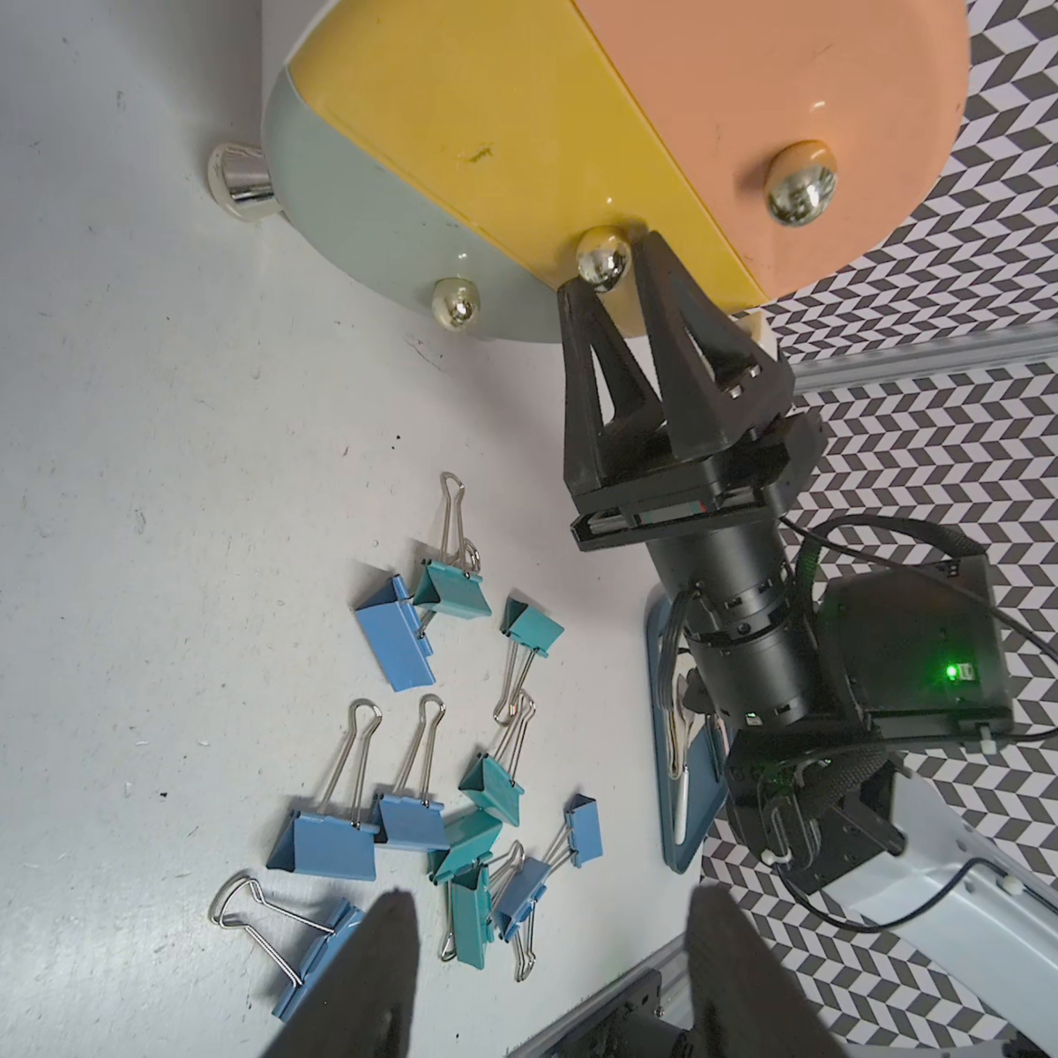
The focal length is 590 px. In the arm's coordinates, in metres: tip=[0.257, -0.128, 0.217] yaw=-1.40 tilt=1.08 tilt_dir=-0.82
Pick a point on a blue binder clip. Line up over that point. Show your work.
Blue binder clip: at (324, 846)
Where the gripper would land: (39, 738)
Gap right in the image ~ 0.108 m
Gap up in the image ~ -0.068 m
Image right, in the arm's axes = (cos(yaw), sin(yaw)) = (cos(-1.40), sin(-1.40)) = (0.170, -0.985)
Image up, in the arm's axes = (-sin(yaw), cos(yaw)) = (0.985, 0.170)
Move = gap right * image right + gap up * image up = 0.108 * (0.170, -0.985) + (-0.068) * (0.985, 0.170) = (-0.049, -0.118) m
Goal = tip + move = (0.257, -0.128) + (-0.049, -0.118) = (0.208, -0.246) m
Distance to move = sqrt((-0.049)**2 + (-0.118)**2) = 0.128 m
Lined up before the move (within 0.02 m)? 0.128 >= 0.02, so no
